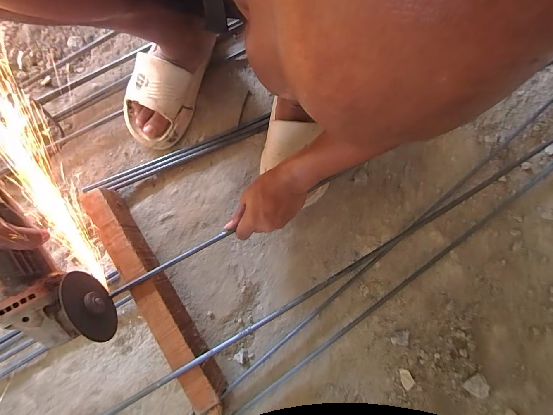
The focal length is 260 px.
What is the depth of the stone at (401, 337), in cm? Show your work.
Opposite edges: (390, 338), (409, 338)
True span ≈ 3.1 cm
Span in the image = 409 - 390 = 19 px
Distance from the camera = focal length * true span / span in the image = 260 * 3.1 / 19 = 42.4 cm
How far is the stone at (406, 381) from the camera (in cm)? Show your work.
Opposite edges: (400, 368), (410, 389)
True span ≈ 3.8 cm
Span in the image = sqrt((410 - 400)^2 + (389 - 368)^2) = 23 px
Distance from the camera = focal length * true span / span in the image = 260 * 3.8 / 23 = 43.0 cm
